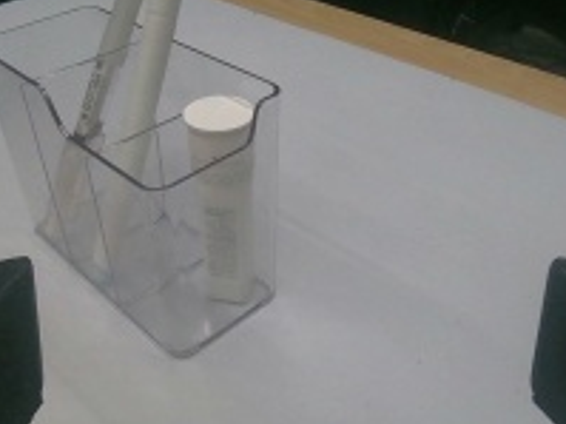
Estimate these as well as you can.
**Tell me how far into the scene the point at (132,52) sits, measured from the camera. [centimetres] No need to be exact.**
27 cm.

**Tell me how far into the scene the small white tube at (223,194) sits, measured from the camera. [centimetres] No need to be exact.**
22 cm.

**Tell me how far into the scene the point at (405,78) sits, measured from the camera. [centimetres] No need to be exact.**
46 cm.

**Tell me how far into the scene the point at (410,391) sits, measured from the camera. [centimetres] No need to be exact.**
24 cm.

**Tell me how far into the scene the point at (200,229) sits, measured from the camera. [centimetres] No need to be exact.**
22 cm.

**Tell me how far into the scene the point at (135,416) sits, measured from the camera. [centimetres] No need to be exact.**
23 cm.

